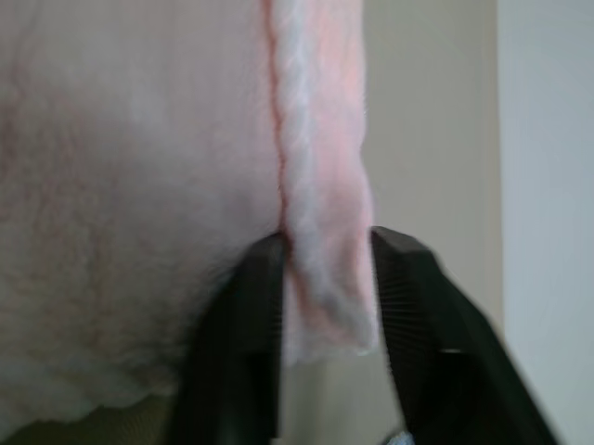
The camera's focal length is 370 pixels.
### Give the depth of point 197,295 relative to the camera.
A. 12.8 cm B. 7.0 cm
B.

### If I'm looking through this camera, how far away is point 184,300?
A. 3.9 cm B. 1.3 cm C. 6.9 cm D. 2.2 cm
C.

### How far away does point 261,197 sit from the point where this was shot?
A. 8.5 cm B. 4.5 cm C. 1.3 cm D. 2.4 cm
A.

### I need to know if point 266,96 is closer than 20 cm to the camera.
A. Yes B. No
A.

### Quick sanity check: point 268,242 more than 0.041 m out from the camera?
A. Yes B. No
A.

